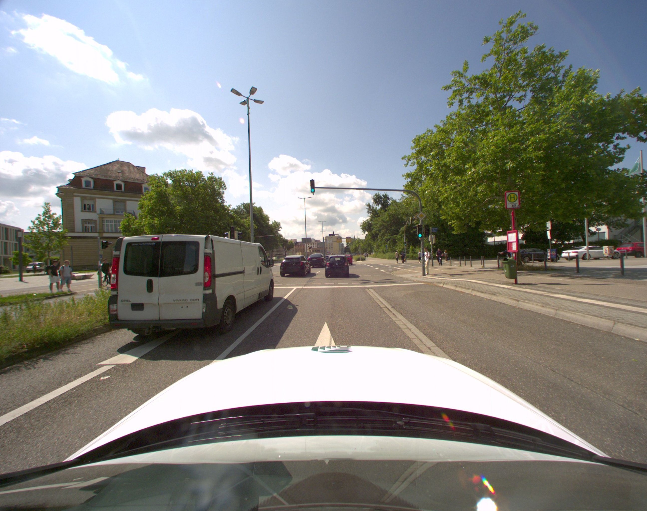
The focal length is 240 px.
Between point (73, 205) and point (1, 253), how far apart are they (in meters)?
43.0

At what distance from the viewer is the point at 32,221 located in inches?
1218

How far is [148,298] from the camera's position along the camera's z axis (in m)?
3.89

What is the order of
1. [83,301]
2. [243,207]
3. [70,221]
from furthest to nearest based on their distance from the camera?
[243,207] → [70,221] → [83,301]

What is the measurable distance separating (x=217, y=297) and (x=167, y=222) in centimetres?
3529

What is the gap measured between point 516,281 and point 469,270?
25.1 feet

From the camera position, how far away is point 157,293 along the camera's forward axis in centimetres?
388

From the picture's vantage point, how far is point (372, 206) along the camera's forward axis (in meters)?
71.2

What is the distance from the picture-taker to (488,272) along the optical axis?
13.6 m

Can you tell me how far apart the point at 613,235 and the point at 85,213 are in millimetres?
98497

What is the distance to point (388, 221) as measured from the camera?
5322 centimetres

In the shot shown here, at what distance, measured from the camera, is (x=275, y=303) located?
7.79 m

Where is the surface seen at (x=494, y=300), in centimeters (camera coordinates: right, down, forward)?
(476, 130, 695)

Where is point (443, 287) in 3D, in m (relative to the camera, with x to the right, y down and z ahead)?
(4.62, 1.34, 9.70)

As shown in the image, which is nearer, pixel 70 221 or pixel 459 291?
pixel 459 291

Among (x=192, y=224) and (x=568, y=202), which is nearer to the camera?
(x=568, y=202)

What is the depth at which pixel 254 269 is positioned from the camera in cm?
657

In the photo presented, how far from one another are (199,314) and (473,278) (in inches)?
452

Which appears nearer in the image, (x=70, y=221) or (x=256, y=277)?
(x=256, y=277)

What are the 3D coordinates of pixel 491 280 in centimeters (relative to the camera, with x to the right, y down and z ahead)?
(662, 103, 977)

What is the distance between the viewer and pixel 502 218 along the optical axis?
60.0ft

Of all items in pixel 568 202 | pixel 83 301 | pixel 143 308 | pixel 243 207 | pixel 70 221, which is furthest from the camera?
pixel 243 207

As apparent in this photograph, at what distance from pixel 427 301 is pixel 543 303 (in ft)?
8.54
